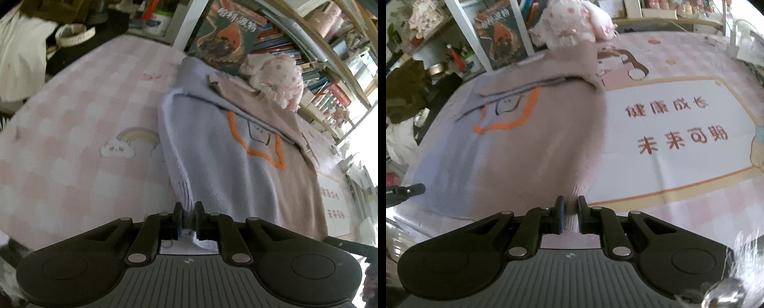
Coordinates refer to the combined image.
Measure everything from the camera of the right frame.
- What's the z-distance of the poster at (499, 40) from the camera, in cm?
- 45.1 centimetres
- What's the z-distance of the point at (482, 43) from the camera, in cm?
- 47.0 centimetres
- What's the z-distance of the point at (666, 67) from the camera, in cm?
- 27.2 centimetres
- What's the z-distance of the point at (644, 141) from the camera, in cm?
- 19.7 centimetres
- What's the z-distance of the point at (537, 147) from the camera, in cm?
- 23.3 centimetres
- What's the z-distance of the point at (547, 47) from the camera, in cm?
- 47.4 centimetres
